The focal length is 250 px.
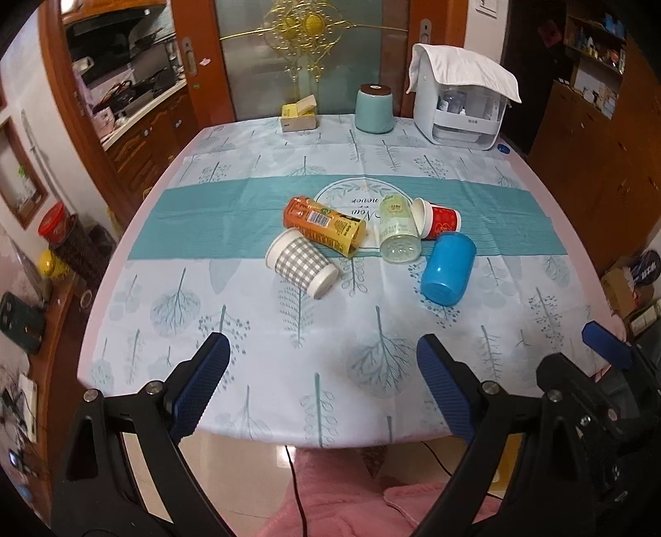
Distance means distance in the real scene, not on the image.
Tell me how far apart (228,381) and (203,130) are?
3.247 ft

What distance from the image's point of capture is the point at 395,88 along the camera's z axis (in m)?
0.86

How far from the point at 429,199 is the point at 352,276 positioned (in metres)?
0.30

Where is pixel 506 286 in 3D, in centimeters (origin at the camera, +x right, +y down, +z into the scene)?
(37.8, 5.3, 42.7)

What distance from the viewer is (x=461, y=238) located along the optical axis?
0.41 meters

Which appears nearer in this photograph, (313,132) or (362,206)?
(362,206)

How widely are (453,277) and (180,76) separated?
299.5cm

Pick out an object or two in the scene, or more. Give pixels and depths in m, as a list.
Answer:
- loose cluster mid-table [301, 263]: 0.391 m

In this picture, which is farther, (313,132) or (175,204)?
(313,132)

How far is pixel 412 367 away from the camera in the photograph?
13.93 inches

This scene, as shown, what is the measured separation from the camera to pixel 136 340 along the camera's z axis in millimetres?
376

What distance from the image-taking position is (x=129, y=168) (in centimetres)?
134.3

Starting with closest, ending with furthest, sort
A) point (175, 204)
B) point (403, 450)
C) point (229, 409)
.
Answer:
point (229, 409)
point (175, 204)
point (403, 450)

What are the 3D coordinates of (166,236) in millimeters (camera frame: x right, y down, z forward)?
(-383, -60, 530)

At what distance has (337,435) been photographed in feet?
0.98

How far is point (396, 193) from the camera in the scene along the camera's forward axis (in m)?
0.59

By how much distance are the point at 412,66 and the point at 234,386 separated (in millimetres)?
1010

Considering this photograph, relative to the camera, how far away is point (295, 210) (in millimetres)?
464
